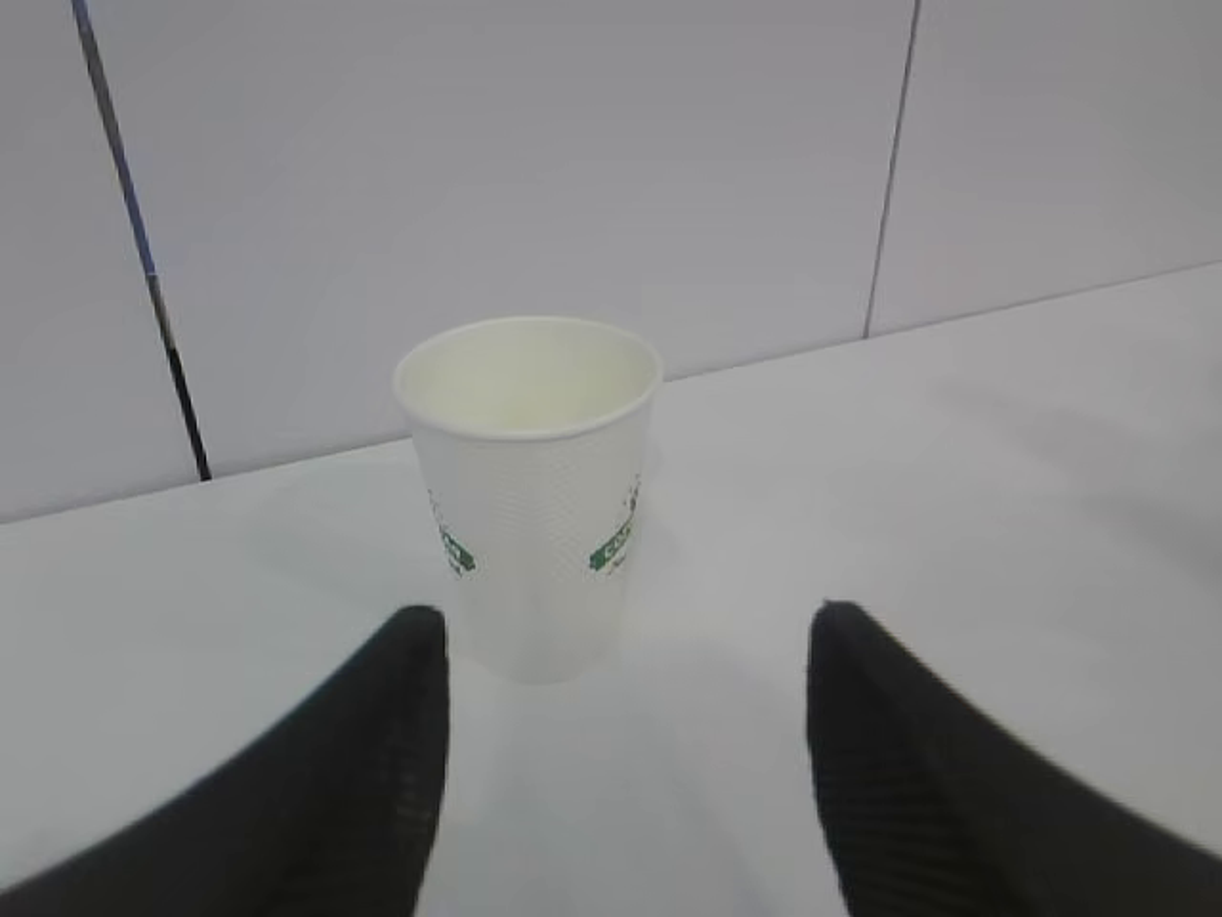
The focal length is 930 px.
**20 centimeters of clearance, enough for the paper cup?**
yes

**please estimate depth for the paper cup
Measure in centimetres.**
I'd say 38.0 centimeters.

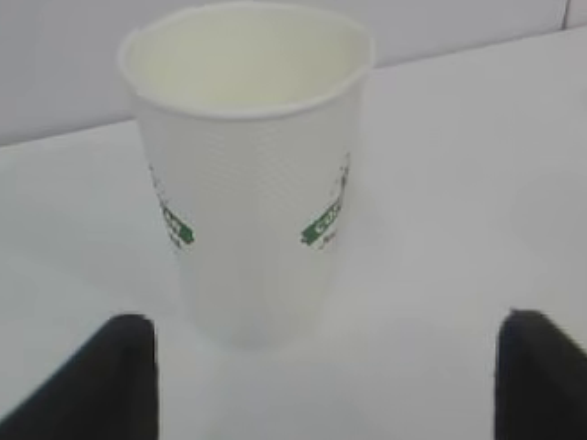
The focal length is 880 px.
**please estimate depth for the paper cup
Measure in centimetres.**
I'd say 37.6 centimeters.

